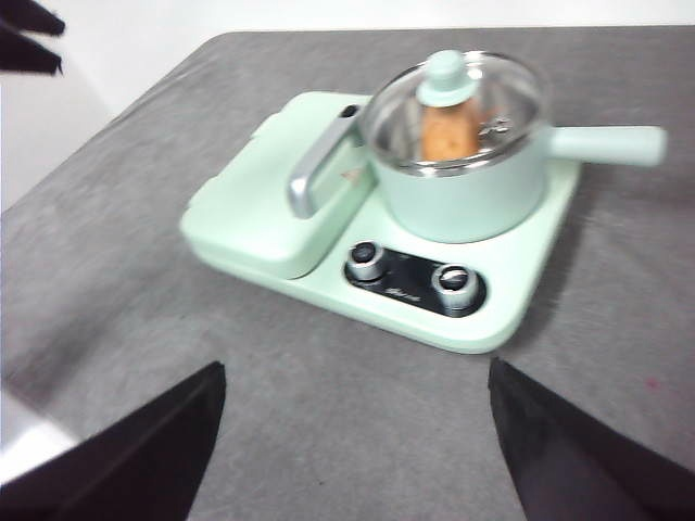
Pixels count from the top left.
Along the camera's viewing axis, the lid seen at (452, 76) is 384 millimetres out.
